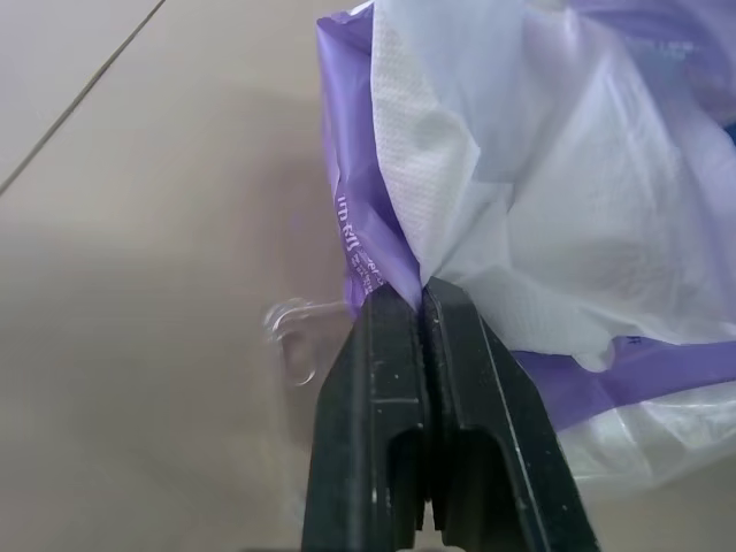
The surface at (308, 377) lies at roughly 13 cm from the camera.
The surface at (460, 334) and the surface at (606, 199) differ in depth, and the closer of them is the surface at (460, 334).
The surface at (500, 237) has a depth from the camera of 10 cm.
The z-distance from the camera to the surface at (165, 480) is 11 cm.
